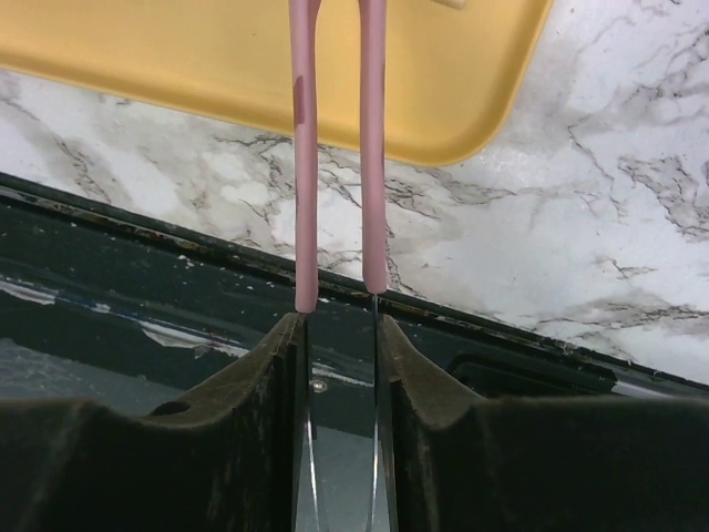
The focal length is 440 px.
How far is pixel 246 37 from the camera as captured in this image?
0.20 metres

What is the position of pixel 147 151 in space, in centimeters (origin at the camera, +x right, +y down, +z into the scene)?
(-11.4, -6.4, 23.5)

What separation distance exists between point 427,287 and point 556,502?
0.787 ft

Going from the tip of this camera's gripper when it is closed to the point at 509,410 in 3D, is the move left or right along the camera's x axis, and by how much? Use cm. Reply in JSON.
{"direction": "right", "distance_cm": 1.8}

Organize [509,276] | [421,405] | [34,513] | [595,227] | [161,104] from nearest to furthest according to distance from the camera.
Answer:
1. [34,513]
2. [421,405]
3. [161,104]
4. [595,227]
5. [509,276]

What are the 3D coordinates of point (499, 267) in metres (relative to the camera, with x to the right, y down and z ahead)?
(0.083, -0.001, 0.254)

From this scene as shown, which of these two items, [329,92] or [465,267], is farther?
[465,267]

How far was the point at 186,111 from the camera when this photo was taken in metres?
0.21

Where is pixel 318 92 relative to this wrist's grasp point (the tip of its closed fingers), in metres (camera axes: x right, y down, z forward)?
(-0.013, -0.104, 0.058)

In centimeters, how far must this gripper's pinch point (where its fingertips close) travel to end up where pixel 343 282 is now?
12.3

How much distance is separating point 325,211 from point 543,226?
121mm

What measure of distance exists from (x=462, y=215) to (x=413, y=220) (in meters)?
0.03

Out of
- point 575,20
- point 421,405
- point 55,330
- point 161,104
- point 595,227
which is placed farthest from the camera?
point 55,330

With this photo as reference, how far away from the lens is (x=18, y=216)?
0.27 metres

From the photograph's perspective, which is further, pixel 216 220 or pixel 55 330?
pixel 55 330

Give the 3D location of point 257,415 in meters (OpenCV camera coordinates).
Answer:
(-0.019, 0.027, 0.081)

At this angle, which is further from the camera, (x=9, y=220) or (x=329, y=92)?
(x=9, y=220)

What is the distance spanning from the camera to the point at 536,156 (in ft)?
0.71

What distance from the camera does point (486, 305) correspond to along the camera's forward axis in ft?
0.89

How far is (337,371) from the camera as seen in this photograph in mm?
311

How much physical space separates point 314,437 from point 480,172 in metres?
0.25

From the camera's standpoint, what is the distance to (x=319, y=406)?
1.085 ft

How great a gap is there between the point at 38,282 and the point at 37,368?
0.09 m

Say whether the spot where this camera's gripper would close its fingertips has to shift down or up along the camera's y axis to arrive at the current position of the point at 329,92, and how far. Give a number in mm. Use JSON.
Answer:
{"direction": "up", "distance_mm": 104}

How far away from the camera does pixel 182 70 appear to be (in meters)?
0.21

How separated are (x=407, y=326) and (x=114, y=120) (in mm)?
206

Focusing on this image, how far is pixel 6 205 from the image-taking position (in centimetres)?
26.4
